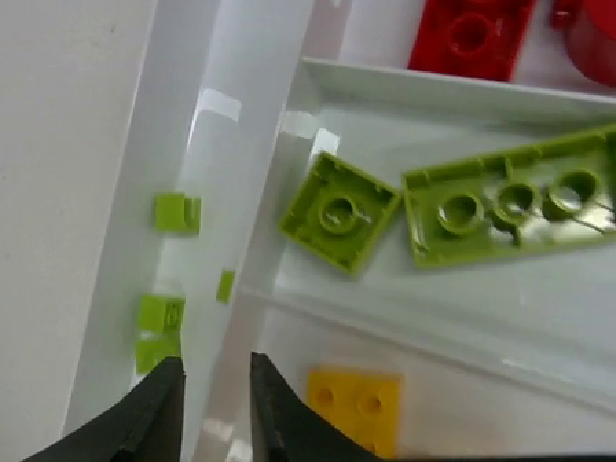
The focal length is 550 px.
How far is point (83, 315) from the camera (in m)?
0.265
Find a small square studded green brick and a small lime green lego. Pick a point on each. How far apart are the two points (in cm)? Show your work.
Small square studded green brick: pixel (160, 314), depth ≈ 22.8 cm
Small lime green lego: pixel (179, 211), depth ≈ 22.3 cm
Difference across the image ≈ 4.3 cm
Depth difference = 22.8 - 22.3 = 0.5 cm
Straight-line distance = √(difference across the image² + depth difference²) = √(4.3² + 0.5²) = 4.3 cm
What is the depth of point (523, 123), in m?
0.171
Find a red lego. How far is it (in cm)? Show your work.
Location: (481, 3)
Opposite edges: (426, 1), (524, 28)
Apparent span = √((524 - 426)² + (28 - 1)²) = 102 px
Real span ≈ 3.1 cm
Depth = focal length · real span / apparent span = 550 · 3.1 / 102 = 16.7 cm
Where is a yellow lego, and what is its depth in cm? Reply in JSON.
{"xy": [359, 402], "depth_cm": 18.4}
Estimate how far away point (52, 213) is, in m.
0.273
